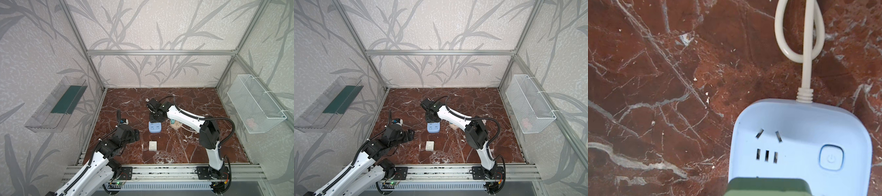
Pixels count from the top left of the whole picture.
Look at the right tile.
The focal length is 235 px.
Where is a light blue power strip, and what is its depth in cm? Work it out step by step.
Position in the image: (803, 143)
Edges: (738, 116), (867, 191)
Apparent size = √((867 − 738)² + (191 − 116)²) = 149 px
Real size ≈ 10.0 cm
Distance from the camera = focal length × real size / apparent size = 235 × 10.0 / 149 = 15.8 cm
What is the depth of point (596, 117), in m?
0.232
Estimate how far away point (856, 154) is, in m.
0.156
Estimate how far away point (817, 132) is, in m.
0.159
